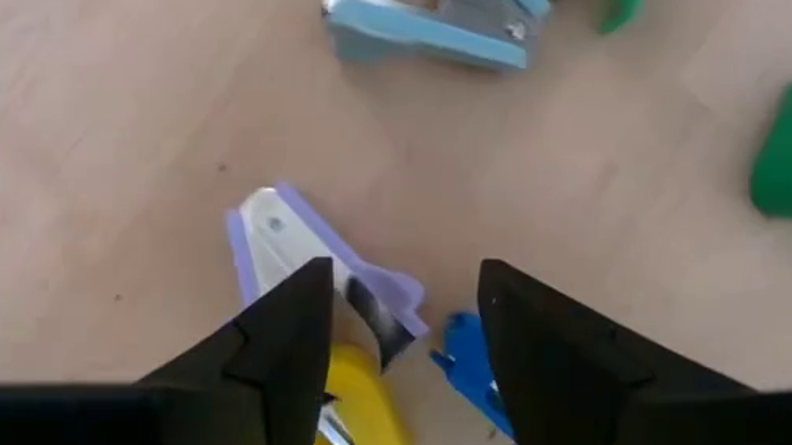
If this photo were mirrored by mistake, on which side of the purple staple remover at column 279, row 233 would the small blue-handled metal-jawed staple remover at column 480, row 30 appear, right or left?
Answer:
left
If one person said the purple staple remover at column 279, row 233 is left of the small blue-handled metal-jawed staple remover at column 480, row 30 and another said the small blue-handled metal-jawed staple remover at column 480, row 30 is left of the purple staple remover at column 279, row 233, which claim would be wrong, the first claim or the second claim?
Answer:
the second claim
